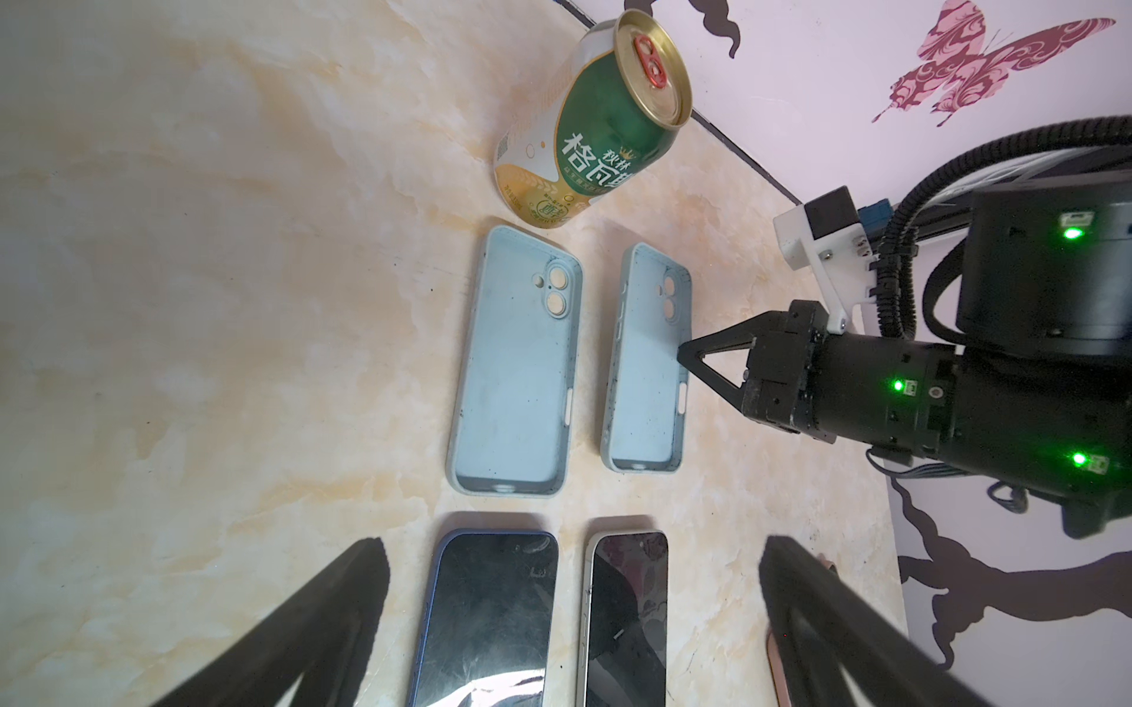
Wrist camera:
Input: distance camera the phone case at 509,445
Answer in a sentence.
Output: The distance between the lens and the phone case at 509,445 is 23.1 cm.
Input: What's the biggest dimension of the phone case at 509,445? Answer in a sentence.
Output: Measured along its longest side, the phone case at 509,445 is about 15.2 cm.
